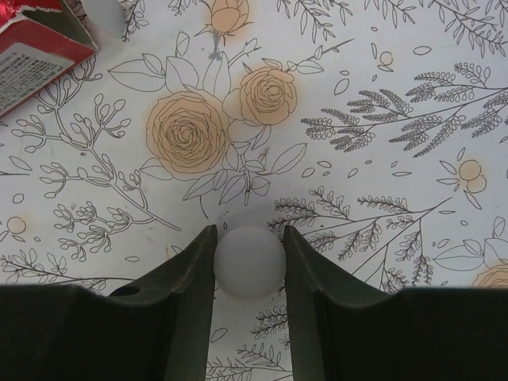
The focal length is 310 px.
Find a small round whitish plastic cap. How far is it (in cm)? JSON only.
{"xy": [249, 266], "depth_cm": 13.1}
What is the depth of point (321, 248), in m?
0.155
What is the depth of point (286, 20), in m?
0.137
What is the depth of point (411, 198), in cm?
15.1
